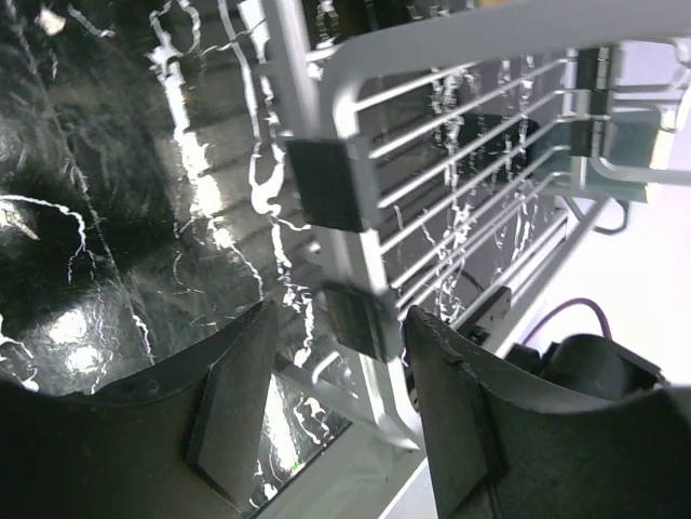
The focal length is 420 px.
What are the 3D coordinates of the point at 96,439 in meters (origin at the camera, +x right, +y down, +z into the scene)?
(-0.029, 0.020, 0.048)

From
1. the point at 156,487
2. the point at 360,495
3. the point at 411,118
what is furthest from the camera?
the point at 360,495

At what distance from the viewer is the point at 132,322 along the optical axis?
0.560 ft

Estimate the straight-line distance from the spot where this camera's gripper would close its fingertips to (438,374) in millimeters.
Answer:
50

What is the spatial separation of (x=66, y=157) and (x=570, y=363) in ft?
1.144

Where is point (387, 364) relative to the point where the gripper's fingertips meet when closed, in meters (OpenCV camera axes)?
(0.017, 0.019, 0.011)

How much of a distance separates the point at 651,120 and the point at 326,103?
294 mm

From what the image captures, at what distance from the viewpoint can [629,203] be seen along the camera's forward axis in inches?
15.91

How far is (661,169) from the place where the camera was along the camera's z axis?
30.5 centimetres

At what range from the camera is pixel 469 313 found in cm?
41.6

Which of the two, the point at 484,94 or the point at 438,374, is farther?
the point at 484,94

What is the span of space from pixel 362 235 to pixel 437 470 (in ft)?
0.231

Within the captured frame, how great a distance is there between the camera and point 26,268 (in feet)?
0.459

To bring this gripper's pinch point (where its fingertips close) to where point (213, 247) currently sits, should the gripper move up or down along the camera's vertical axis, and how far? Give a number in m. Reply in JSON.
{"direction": "up", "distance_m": 0.027}

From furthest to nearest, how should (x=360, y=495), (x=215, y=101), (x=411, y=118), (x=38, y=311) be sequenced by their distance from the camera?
(x=360, y=495)
(x=411, y=118)
(x=215, y=101)
(x=38, y=311)

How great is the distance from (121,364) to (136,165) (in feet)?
0.264

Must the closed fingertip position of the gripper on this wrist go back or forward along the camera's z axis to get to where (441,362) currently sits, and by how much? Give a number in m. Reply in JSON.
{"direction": "back", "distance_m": 0.045}

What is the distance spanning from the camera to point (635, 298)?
0.587m

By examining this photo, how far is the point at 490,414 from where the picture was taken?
0.232 feet

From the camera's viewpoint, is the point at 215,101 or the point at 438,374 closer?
the point at 438,374

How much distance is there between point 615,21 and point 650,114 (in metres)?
0.280

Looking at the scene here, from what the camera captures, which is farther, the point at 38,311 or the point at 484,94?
the point at 484,94

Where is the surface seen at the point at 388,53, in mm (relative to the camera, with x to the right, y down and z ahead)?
(10, -52, 104)

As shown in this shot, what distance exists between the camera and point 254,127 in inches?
7.61

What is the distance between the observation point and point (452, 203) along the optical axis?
346 millimetres

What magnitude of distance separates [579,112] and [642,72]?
0.251 m

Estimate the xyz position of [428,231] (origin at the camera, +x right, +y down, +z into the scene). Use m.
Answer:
(0.063, -0.024, 0.327)
